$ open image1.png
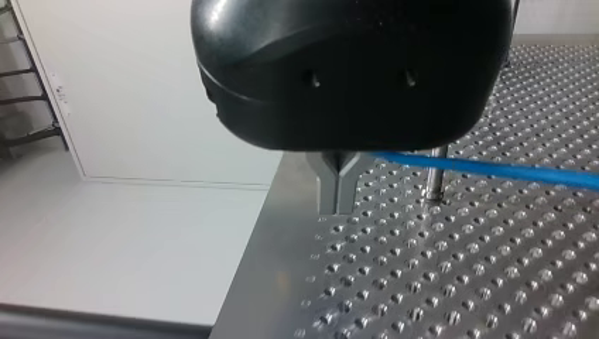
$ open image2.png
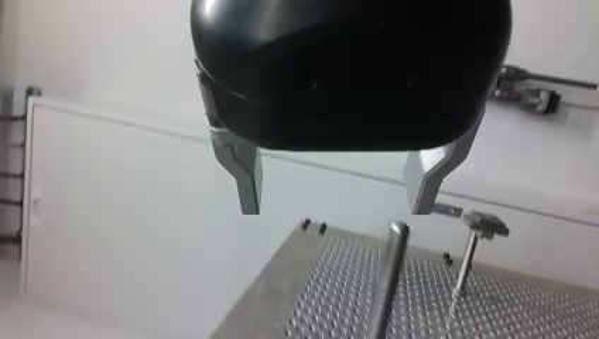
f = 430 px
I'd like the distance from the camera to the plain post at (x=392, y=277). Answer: 0.26 metres.
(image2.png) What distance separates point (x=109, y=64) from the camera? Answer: 1.55 metres.
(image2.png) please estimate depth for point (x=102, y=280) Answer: 1.43 metres.
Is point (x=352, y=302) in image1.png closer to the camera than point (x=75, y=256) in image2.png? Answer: Yes.
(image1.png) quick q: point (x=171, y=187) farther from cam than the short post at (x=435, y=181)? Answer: Yes.
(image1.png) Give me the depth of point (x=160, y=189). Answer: 1.59 metres.
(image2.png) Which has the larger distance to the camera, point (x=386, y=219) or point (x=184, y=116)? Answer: Point (x=184, y=116).
